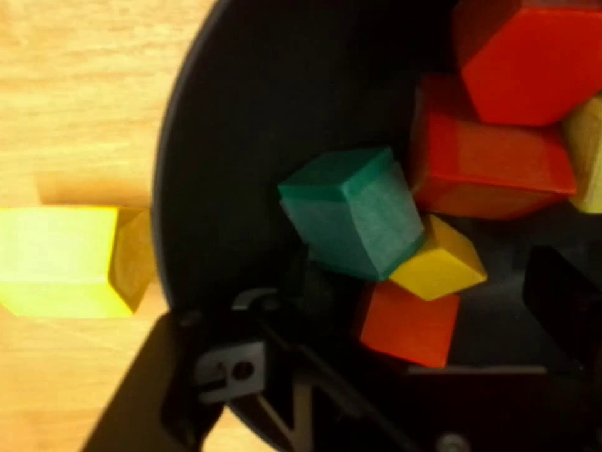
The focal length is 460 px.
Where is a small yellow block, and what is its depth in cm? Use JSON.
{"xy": [64, 264], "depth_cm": 14.2}
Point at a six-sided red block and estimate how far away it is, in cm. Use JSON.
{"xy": [407, 324], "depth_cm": 15.0}
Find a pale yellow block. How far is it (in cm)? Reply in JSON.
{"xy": [443, 269], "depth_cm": 13.7}
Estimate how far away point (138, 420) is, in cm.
8.0
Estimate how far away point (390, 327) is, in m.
0.147
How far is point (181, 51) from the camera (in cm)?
15.0
